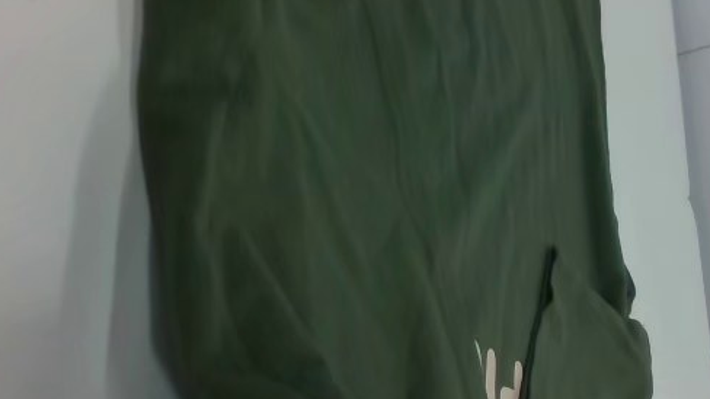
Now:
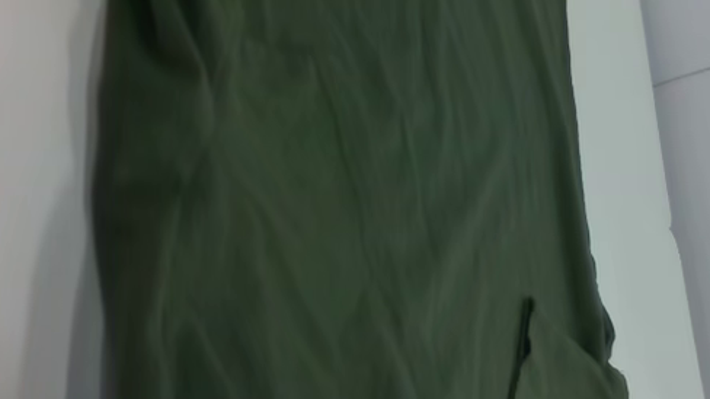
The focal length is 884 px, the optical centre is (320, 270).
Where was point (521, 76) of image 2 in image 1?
[553, 26]
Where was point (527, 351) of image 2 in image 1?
[549, 299]
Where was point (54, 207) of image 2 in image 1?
[101, 98]
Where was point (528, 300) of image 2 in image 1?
[552, 249]
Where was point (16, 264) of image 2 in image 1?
[64, 150]
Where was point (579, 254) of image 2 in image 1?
[603, 209]
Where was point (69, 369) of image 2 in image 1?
[113, 261]
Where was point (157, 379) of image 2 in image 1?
[201, 276]
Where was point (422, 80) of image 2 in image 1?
[458, 18]
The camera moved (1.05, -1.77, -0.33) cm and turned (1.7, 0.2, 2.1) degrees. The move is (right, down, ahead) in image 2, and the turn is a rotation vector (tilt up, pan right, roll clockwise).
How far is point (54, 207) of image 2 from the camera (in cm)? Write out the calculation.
Match in image 1: (101, 98)
Lens distortion: small
Corrected for the turn = (101, 98) rotated by (-1.7, -0.2, -2.1) degrees = (93, 133)
Parallax in y = 133 - 207 = -74 px
Pixels from centre = 133 - 270 = -137 px
Depth = (focal length × move down - pixels from centre × move ahead) / parallax = (884 × (-1.77) - (-137) × (-0.33)) / (-74) = (-1564.68 - 45.21) / (-74) = -1609.89 / (-74) = 21.8 cm
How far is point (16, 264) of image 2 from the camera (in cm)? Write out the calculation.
Match in image 1: (64, 150)
Lens distortion: small
Corrected for the turn = (64, 150) rotated by (-1.7, -0.2, -2.1) degrees = (58, 186)
Parallax in y = 186 - 264 = -78 px
Pixels from centre = 186 - 270 = -84 px
Depth = (focal length × move down - pixels from centre × move ahead) / parallax = (884 × (-1.77) - (-84) × (-0.33)) / (-78) = (-1564.68 - 27.72) / (-78) = -1592.4 / (-78) = 20.4 cm
